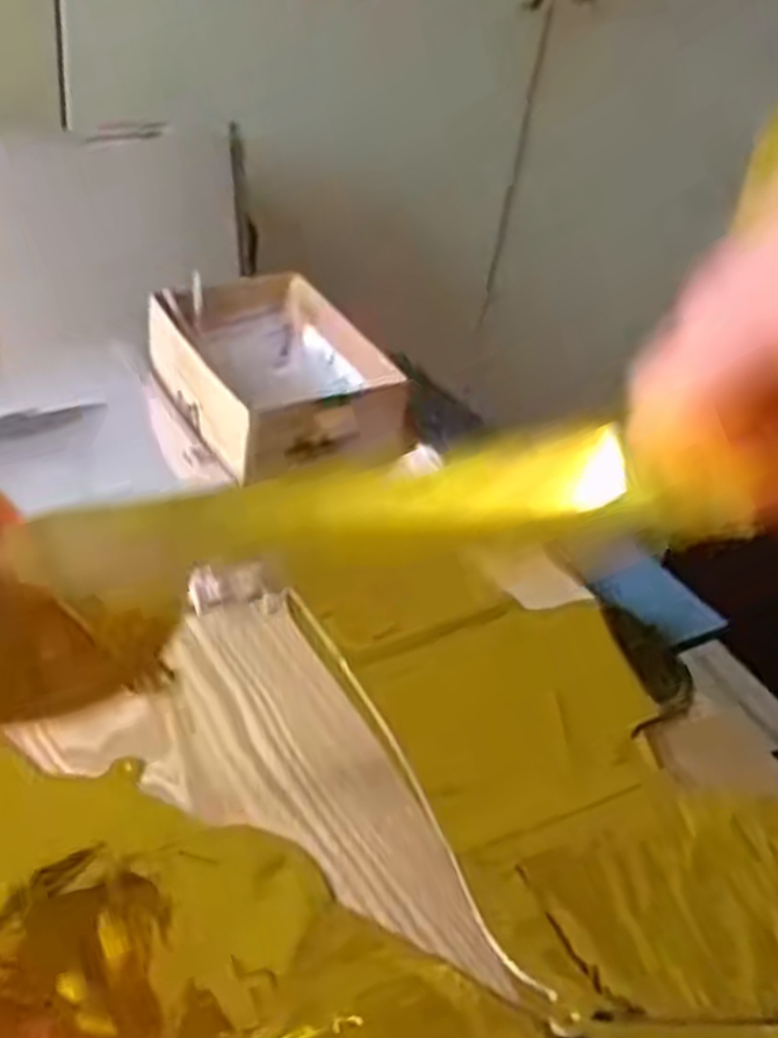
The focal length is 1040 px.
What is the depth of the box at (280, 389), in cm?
74.8
